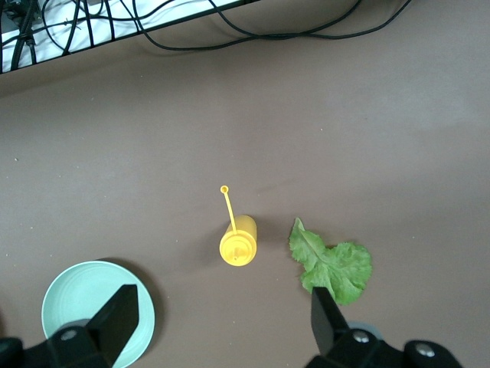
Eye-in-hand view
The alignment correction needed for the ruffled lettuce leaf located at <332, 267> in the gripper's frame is 6.3 in to the right and 4.7 in down.
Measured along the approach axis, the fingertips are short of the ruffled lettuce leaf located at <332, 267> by 12.9 in.
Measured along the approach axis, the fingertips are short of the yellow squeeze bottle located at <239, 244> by 7.8 in.
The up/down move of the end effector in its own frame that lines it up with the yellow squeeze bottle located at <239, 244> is 1.4 in down.
